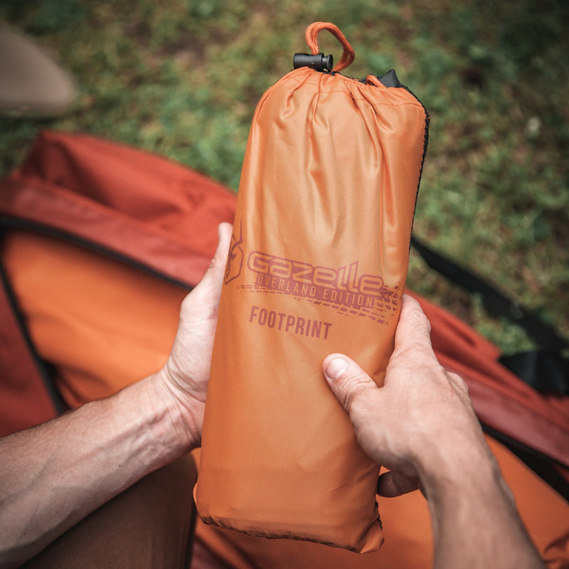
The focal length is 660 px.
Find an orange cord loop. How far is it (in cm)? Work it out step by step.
Pixel: (338, 35)
Edges: (309, 25), (353, 60)
Apparent size = √((353 − 309)² + (60 − 25)²) = 56 px
Real size ≈ 4.3 cm
Depth = focal length × real size / apparent size = 660 × 4.3 / 56 = 50.7 cm
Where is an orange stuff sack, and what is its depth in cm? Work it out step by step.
Pixel: (309, 304)
Edges: (273, 535), (341, 33)
Apparent size = √((341 − 273)² + (535 − 33)²) = 507 px
Real size ≈ 35.9 cm
Depth = focal length × real size / apparent size = 660 × 35.9 / 507 = 46.7 cm
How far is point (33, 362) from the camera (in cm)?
59.7
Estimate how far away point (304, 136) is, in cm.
47.6
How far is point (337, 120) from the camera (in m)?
0.473
